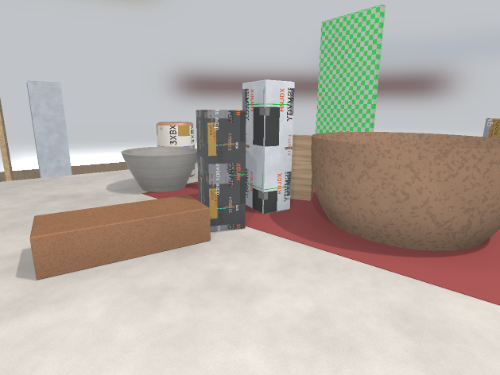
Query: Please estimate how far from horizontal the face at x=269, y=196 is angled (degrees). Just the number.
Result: 90
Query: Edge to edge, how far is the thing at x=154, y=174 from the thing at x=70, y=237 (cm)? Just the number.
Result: 13.7
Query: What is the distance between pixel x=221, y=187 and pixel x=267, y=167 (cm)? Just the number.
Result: 8.2
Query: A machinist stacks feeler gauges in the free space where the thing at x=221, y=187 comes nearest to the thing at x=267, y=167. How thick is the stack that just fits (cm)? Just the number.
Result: 2.4
